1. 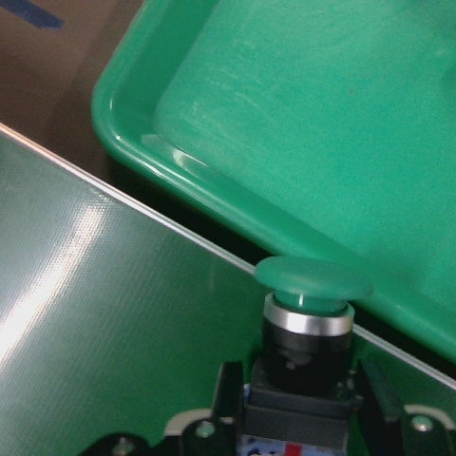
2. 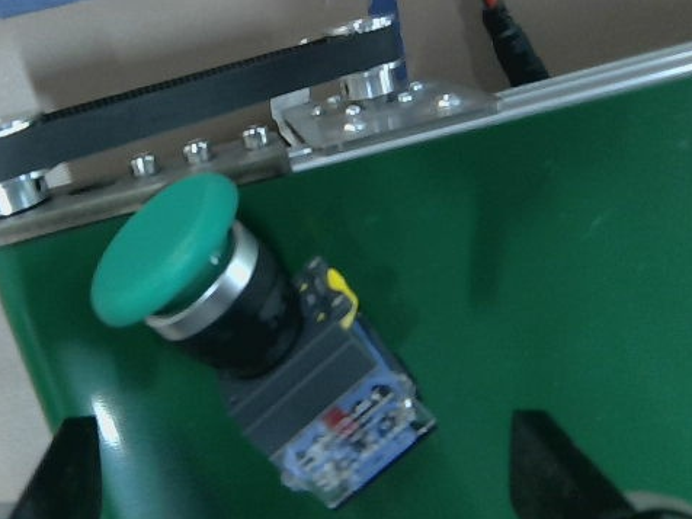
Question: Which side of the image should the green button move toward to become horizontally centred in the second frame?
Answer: right

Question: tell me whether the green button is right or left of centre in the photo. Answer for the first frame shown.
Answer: right

